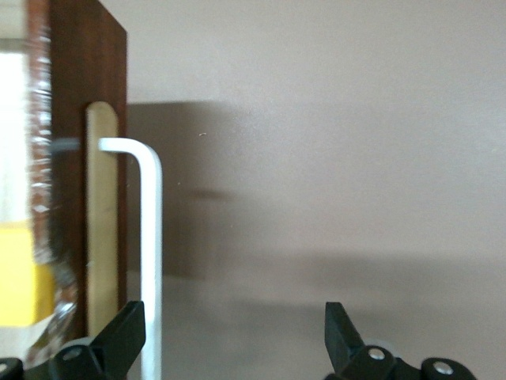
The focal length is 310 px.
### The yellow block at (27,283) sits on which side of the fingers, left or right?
Left.

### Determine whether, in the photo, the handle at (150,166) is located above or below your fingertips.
Above.

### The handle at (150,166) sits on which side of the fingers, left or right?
Left.

